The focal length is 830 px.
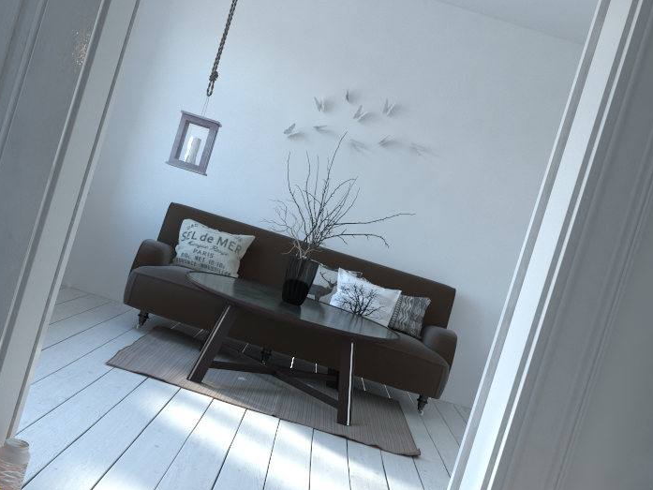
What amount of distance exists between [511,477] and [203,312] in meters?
3.28

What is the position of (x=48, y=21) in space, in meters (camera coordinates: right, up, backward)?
(-0.69, 0.55, -2.04)

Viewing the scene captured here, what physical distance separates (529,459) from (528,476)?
0.04 metres

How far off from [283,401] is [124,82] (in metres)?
2.86

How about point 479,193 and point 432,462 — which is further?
point 479,193

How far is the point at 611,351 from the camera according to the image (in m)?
2.17

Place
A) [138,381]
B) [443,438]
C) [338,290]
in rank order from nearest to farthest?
[138,381] < [443,438] < [338,290]

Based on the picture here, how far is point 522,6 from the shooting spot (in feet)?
18.6

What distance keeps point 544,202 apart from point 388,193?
3729 millimetres

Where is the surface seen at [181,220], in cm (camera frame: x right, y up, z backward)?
(-103, 17, -588)

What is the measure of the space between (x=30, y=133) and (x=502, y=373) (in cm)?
139

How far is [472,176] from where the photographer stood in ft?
20.1

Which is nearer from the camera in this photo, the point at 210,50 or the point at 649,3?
the point at 649,3

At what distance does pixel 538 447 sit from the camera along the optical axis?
2127 mm

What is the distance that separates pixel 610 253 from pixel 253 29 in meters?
4.48

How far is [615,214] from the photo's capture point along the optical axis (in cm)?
211

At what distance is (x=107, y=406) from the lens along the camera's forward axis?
350cm

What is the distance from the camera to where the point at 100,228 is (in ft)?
20.1

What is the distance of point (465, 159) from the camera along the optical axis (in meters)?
6.13

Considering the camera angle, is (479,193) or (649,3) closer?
(649,3)

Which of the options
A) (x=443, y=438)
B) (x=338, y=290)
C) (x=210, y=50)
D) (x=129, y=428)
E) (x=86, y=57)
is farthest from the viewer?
(x=210, y=50)

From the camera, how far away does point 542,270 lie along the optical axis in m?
2.20

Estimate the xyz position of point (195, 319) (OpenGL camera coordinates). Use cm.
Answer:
(-82, -46, -517)
